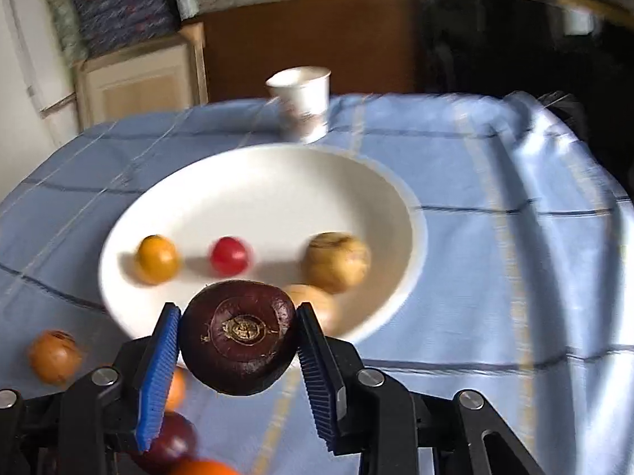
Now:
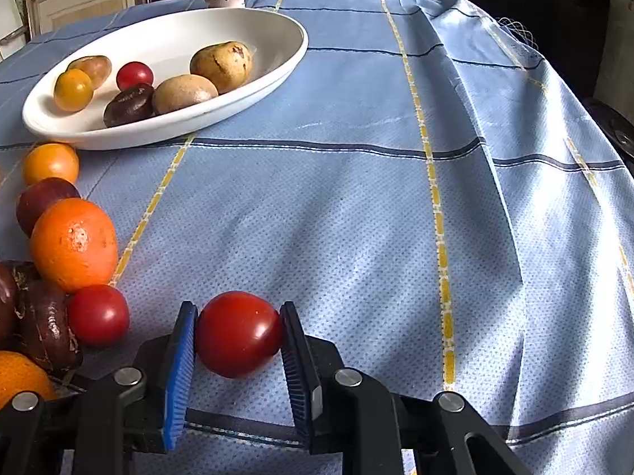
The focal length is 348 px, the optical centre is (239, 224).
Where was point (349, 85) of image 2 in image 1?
[453, 271]
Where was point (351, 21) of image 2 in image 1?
[437, 156]
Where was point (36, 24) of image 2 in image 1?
[86, 95]
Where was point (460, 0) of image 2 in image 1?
[534, 112]
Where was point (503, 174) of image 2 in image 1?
[584, 376]
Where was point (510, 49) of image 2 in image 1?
[587, 182]
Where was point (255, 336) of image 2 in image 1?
out of view
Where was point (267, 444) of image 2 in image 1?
out of view
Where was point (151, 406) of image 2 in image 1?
on the gripper
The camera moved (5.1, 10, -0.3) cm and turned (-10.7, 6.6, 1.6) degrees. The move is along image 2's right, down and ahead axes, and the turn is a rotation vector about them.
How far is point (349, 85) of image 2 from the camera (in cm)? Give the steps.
Same point in image 1: (453, 271)
Lens distortion: too large to triangulate
Depth ≈ 25.7 cm
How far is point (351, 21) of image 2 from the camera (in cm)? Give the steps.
Same point in image 1: (437, 156)
Lens distortion: too large to triangulate
Depth ≈ 36.9 cm
